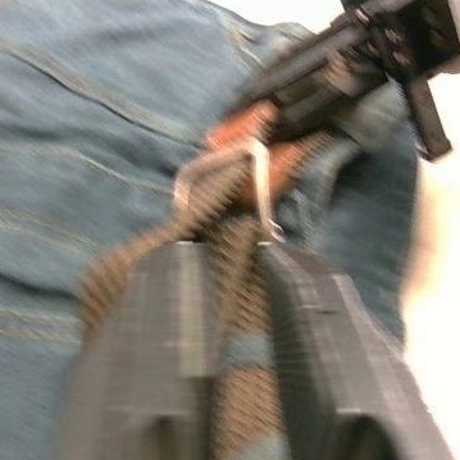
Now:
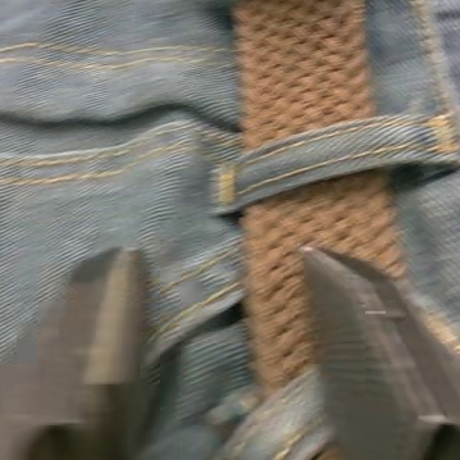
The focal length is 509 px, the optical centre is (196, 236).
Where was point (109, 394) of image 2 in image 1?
on the gripper
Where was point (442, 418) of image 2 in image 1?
on the gripper
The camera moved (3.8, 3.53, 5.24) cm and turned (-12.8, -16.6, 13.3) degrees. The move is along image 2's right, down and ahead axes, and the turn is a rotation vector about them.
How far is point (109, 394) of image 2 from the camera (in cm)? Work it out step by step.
Match in image 1: it moves with the camera, so can't triangulate
Depth: about 6.2 cm
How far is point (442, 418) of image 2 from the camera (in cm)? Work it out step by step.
Match in image 1: it moves with the camera, so can't triangulate
Depth: about 5.8 cm
